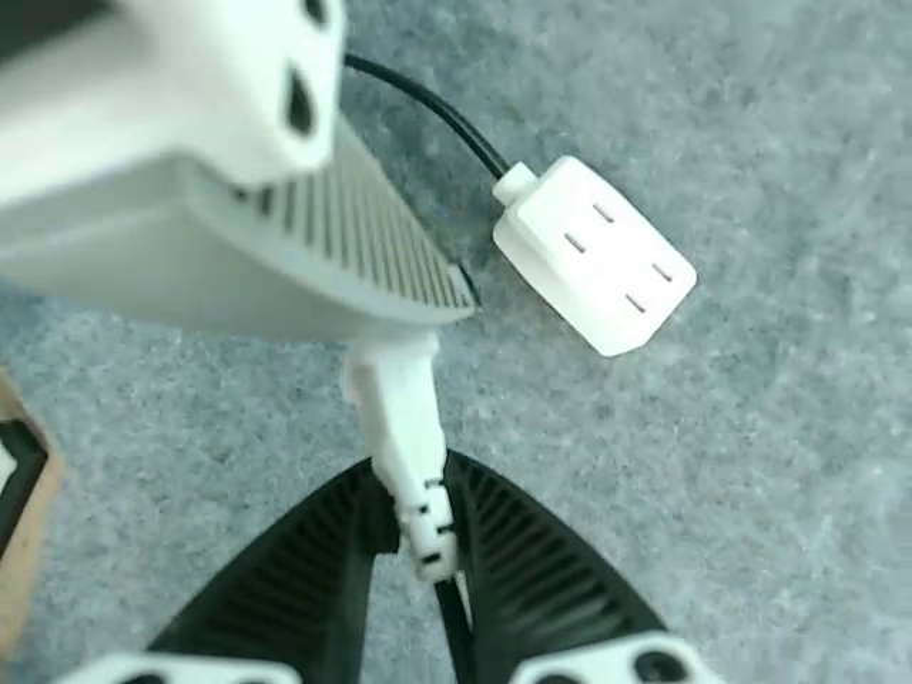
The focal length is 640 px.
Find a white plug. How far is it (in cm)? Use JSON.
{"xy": [574, 238], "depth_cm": 16.4}
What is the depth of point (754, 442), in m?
0.186
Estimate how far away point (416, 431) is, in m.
0.108
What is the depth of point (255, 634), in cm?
8.1
